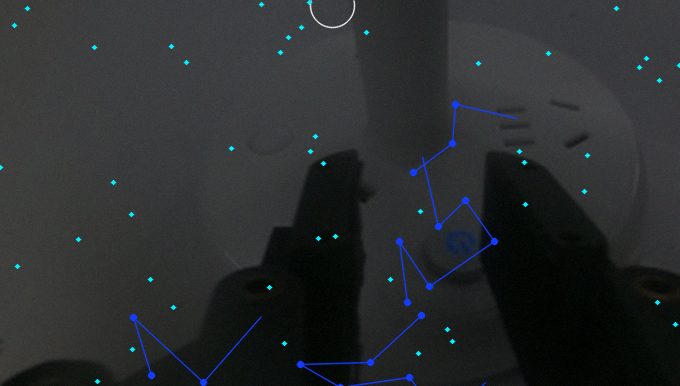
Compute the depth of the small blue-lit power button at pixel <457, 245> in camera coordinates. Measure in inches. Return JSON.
{"answer_in": 5}
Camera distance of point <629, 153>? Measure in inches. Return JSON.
{"answer_in": 5}
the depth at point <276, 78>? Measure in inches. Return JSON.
{"answer_in": 7}
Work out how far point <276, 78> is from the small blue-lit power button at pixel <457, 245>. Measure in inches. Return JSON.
{"answer_in": 3}
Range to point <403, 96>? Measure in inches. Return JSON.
{"answer_in": 5}
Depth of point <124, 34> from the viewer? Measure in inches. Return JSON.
{"answer_in": 10}
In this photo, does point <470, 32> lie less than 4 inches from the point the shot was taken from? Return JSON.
{"answer": false}
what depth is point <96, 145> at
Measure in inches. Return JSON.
{"answer_in": 8}
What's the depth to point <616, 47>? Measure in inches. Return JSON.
{"answer_in": 8}
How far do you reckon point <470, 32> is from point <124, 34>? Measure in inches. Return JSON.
{"answer_in": 7}
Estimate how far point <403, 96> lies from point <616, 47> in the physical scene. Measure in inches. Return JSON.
{"answer_in": 5}
